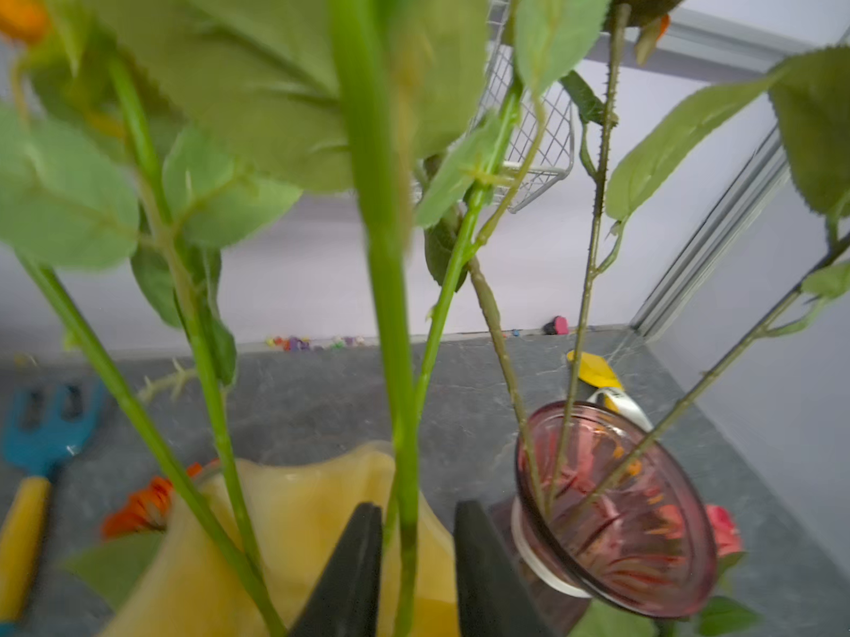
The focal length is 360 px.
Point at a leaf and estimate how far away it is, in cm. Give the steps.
Location: (715, 103)
Edges: (664, 118), (692, 149)
Size in the image = sqrt((692 - 664)^2 + (149 - 118)^2) = 42 px
Actual size ≈ 1.9 cm
Distance from the camera = focal length * actual size / size in the image = 360 * 1.9 / 42 = 16.3 cm
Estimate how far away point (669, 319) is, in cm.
60.8
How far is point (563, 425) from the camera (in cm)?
20.6
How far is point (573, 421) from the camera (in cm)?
21.4
